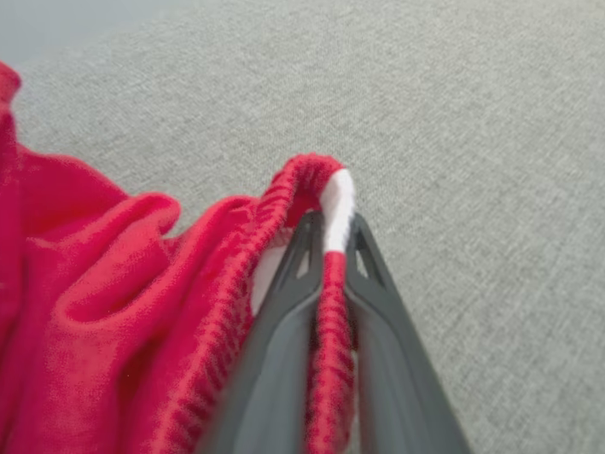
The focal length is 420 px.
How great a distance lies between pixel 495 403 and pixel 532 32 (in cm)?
20.7

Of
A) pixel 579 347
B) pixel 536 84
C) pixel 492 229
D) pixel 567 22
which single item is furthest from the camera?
pixel 567 22

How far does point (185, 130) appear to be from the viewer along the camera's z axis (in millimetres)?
161

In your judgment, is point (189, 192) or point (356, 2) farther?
point (356, 2)

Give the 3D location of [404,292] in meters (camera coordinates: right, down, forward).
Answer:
(0.028, 0.018, 0.116)

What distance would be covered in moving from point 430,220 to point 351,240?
0.051 meters

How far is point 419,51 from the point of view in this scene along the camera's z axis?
0.201 m

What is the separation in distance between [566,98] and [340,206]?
0.147m

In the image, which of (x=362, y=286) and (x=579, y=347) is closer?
(x=362, y=286)

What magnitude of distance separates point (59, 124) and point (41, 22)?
396 mm

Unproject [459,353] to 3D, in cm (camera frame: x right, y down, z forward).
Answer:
(4.0, 3.2, 10.6)

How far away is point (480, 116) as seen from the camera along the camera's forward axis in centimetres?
16.7

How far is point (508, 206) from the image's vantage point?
13.7 cm

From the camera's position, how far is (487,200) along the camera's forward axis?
138 millimetres

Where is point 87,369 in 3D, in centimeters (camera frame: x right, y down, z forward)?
(-4.0, 2.7, 8.0)

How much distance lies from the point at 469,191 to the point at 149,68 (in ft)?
0.501

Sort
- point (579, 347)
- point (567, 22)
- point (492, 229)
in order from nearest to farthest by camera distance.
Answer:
point (579, 347), point (492, 229), point (567, 22)

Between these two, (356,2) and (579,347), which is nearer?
(579,347)

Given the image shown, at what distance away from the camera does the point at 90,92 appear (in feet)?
0.595

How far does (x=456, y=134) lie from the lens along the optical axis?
16.0cm

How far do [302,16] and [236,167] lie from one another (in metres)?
0.129

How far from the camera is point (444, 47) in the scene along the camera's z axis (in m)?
0.204

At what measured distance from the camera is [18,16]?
1.431ft
